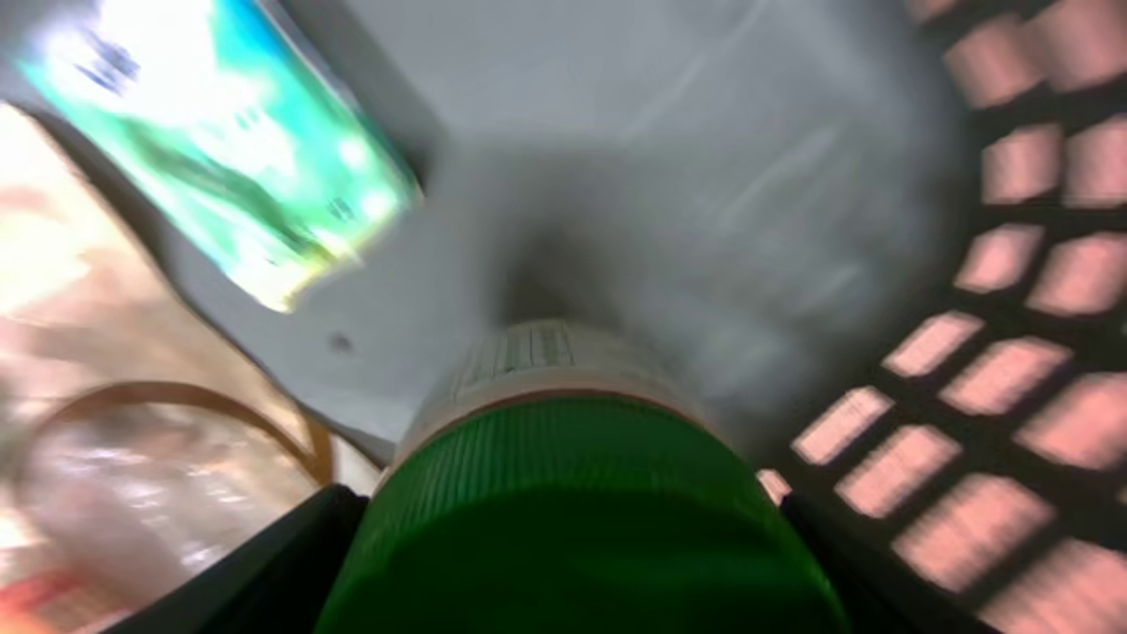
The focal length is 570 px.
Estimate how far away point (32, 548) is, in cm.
15.1
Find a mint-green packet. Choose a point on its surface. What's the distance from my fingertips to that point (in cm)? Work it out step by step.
Where the fingertips would meet: at (560, 521), depth ≈ 9.5 cm
Mint-green packet: at (178, 78), depth ≈ 13.0 cm
Ahead = object depth - fingertip depth = 13.0 - 9.5 = 3.5 cm
Right of the fingertips ≈ -8.8 cm
Down from the fingertips ≈ -8.9 cm
Straight-line distance = √(ahead² + right² + down²) = √(3.5² + (-8.8)² + (-8.9)²) = 13.0 cm
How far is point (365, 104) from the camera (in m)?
0.159
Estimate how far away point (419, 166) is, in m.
0.164
